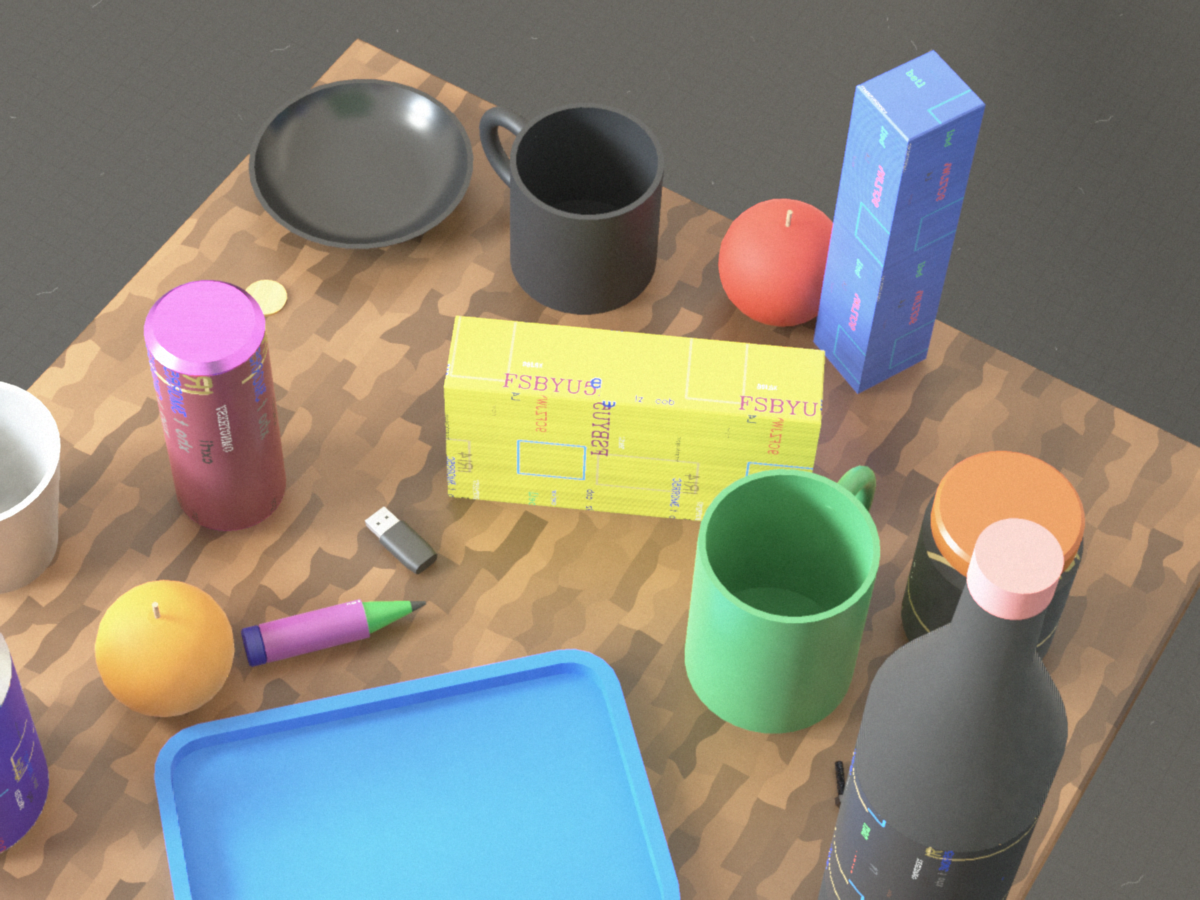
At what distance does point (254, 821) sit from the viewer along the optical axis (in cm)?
109.7

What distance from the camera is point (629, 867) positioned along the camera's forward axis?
109.0cm

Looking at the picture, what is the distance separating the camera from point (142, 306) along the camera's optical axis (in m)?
1.261

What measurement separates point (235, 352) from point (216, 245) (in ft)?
0.716

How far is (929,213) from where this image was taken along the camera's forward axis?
3.759 ft

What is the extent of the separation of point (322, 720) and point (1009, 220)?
120.0 centimetres

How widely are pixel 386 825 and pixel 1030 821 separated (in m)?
0.303

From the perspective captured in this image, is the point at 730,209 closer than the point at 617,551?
No

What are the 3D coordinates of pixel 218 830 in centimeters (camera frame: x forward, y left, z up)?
(109.4, 16.9, -16.8)

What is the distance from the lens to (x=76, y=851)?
1.089m

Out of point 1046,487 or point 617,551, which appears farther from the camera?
point 617,551

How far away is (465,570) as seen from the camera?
117.8cm

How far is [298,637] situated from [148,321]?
0.161m

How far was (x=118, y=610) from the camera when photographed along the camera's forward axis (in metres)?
1.100

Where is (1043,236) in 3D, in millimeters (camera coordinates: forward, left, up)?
(2162, -388, 187)

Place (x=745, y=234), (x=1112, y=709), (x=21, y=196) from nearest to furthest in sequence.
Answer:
(x=1112, y=709)
(x=745, y=234)
(x=21, y=196)

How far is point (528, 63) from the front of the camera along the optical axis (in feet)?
7.415

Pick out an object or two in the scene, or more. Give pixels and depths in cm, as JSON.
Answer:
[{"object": "bolt", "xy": [840, 782], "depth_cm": 111.4}, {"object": "plug", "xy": [402, 541], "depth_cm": 117.6}]
